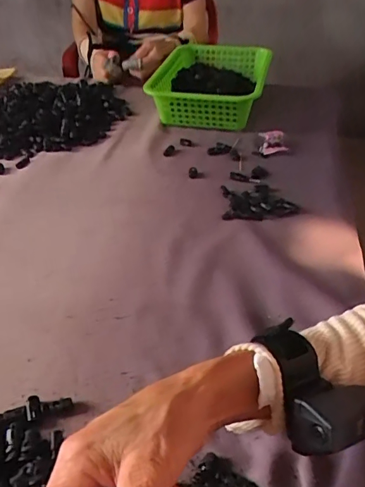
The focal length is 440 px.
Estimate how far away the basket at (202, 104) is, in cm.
93.0
